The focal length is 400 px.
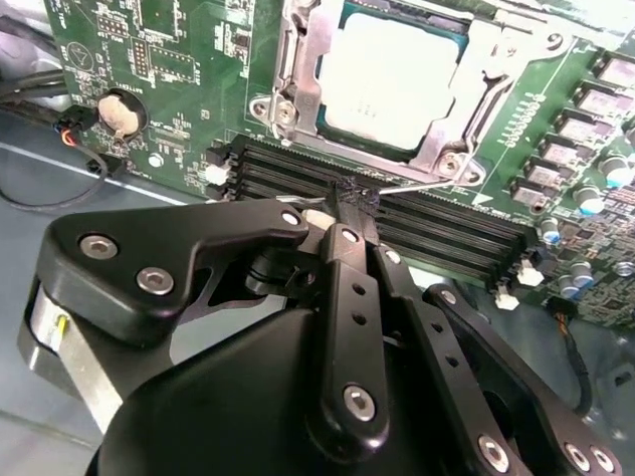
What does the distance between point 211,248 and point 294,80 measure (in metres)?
0.089

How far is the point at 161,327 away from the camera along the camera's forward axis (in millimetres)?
70

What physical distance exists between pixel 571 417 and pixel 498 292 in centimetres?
10.7

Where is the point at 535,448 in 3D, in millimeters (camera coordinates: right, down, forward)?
(44, 43, 81)

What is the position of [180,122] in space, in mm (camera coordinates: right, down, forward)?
(-64, -54, 184)

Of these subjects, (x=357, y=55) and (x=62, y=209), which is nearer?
(x=357, y=55)

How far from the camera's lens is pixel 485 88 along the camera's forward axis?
0.137 metres

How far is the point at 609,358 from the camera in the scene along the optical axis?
19.5cm

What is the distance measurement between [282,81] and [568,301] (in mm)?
174

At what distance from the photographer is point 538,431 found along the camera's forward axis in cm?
8.2

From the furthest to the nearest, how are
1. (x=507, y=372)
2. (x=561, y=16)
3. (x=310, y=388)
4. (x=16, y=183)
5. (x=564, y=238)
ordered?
(x=16, y=183) → (x=564, y=238) → (x=561, y=16) → (x=507, y=372) → (x=310, y=388)

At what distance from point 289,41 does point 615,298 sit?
19.2 centimetres

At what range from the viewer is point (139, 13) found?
0.154 m

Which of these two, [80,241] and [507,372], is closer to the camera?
[80,241]

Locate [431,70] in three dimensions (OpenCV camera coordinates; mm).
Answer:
(39, -57, 135)

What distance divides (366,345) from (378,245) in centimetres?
5.8

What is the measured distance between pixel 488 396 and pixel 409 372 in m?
0.028

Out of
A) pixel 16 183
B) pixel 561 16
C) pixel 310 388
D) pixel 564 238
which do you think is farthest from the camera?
pixel 16 183

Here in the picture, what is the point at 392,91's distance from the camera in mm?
143

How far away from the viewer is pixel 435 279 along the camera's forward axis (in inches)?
8.29

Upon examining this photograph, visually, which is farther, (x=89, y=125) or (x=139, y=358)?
(x=89, y=125)

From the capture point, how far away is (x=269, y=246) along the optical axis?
0.106 metres

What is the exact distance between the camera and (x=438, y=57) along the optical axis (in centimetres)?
13.2
